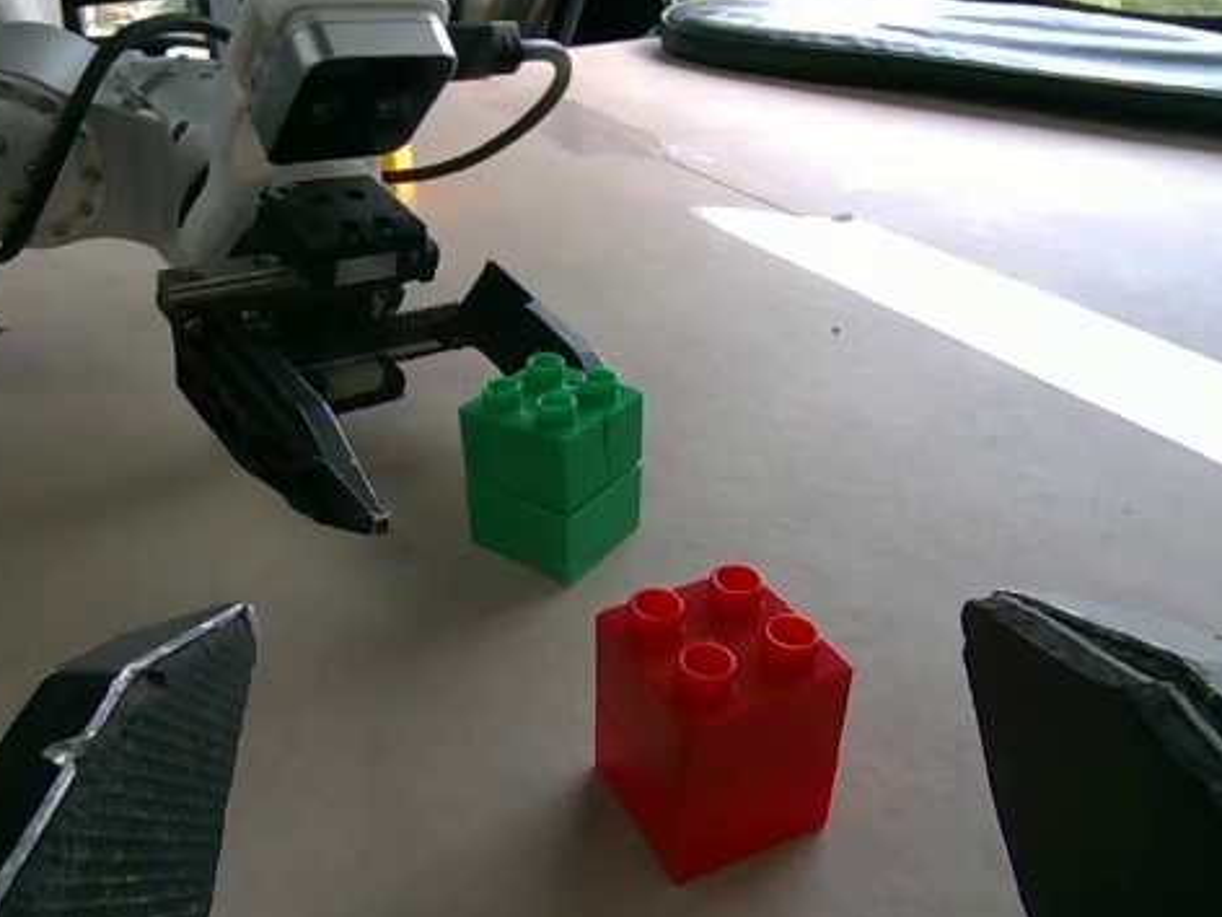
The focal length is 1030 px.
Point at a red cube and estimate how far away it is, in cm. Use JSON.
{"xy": [723, 687], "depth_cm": 15.5}
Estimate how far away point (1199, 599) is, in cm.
22.4
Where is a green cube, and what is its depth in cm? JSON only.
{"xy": [550, 433], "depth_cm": 22.2}
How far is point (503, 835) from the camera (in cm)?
18.3
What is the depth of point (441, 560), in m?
0.25
